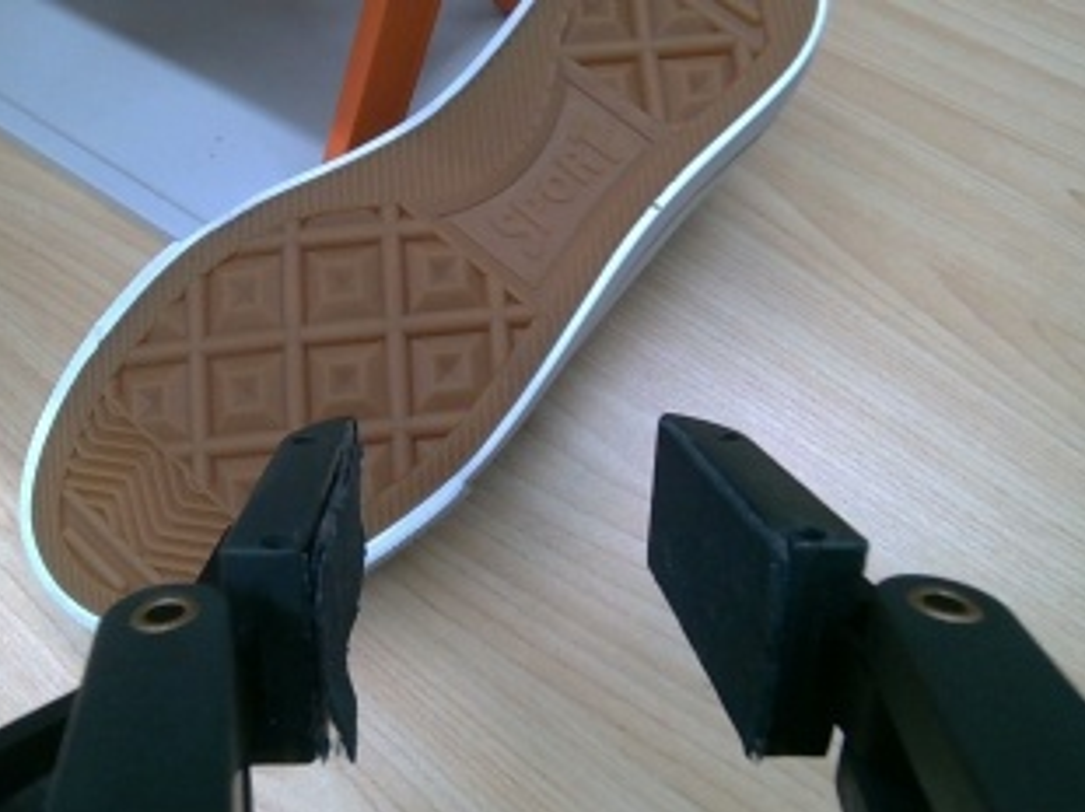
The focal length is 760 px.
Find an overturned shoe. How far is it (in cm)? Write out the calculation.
Pixel: (407, 299)
Edge pixels: (325, 165), (531, 408)
Apparent size = √((531 - 325)² + (408 - 165)²) = 319 px
Actual size ≈ 7.7 cm
Depth = focal length · actual size / apparent size = 760 · 7.7 / 319 = 18.3 cm
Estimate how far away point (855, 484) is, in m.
0.218
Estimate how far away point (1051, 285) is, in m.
0.240
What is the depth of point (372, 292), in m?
0.182
